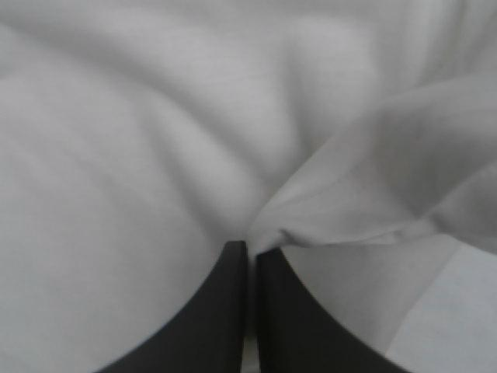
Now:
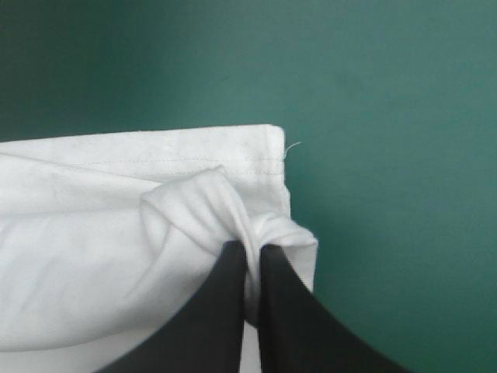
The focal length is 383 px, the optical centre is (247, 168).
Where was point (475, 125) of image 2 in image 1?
out of view
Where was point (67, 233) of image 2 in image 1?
out of view
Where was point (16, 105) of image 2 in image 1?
out of view
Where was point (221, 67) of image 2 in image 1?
out of view
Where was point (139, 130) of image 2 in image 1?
out of view
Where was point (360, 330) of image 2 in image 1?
out of view
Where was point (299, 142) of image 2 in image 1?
out of view
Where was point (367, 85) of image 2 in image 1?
out of view
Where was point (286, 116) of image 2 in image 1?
out of view
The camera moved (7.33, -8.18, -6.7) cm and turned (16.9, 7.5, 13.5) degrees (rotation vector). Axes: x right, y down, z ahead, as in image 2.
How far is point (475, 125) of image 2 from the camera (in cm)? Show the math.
In image 1: out of view, so can't triangulate
Estimated depth ≈ 18.7 cm
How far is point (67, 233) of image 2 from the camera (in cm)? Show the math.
In image 1: out of view, so can't triangulate
Estimated depth ≈ 16.6 cm
